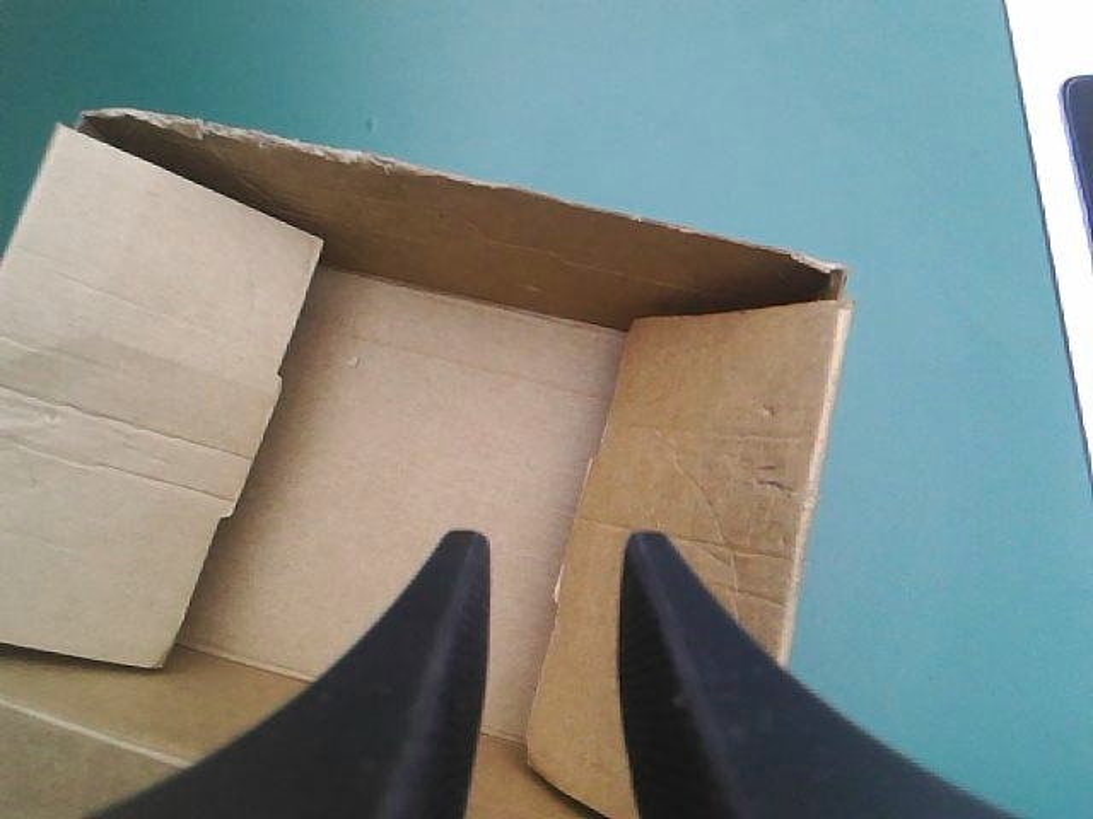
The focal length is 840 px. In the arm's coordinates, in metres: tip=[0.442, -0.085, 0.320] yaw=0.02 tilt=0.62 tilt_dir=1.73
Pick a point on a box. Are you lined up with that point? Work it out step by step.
Box: pixel (537, 371)
Spot straight below the gripper: (594, 591)
Gap right in the picture ~ -0.028 m
Gap up in the picture ~ 0.096 m
Picture right, in the arm's axes = (cos(yaw), sin(yaw)) = (cos(0.02), sin(0.02)) = (1.000, 0.020)
Picture up, in the arm's axes = (-sin(yaw), cos(yaw)) = (-0.020, 1.000)
Move = gap right * picture right + gap up * picture up = -0.028 * (1.000, 0.020) + 0.096 * (-0.020, 1.000) = (-0.030, 0.095) m
Target = tip + move = (0.442, -0.085) + (-0.030, 0.095) = (0.412, 0.010) m
Distance to move = sqrt((-0.030)**2 + 0.095**2) = 0.100 m
Lined up (within 0.02 m)? 0.100 >= 0.02, so no
